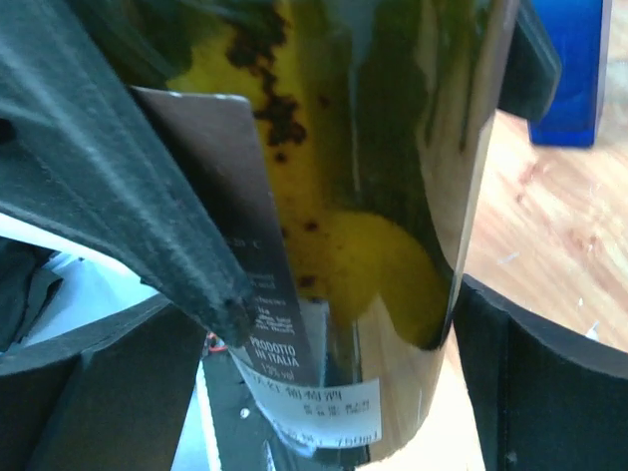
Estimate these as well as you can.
The lateral offset of the blue bottle at 573,12 from the gripper fingertips is 16.8 cm right.
From the viewpoint of this photo, the blue bottle at 573,12 is 30.6 cm away.
